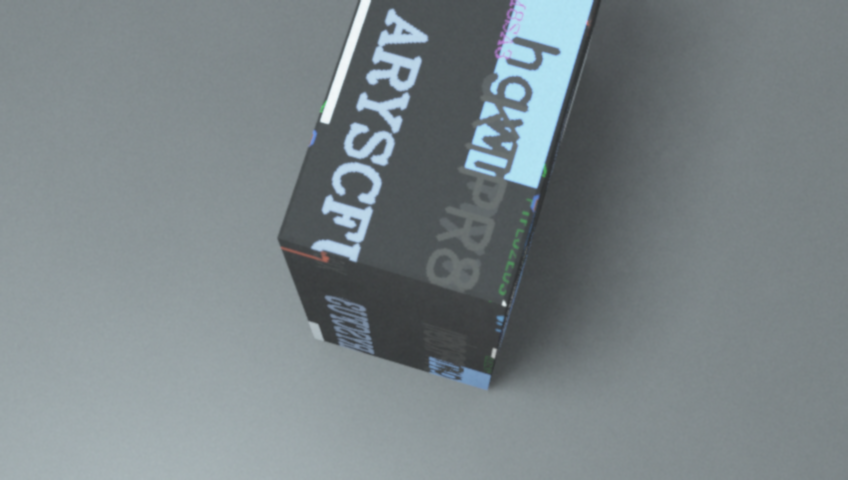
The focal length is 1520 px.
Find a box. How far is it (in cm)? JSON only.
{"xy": [432, 175], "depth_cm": 28.1}
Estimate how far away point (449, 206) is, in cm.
27.9
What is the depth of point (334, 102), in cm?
28.4
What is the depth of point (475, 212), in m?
0.279
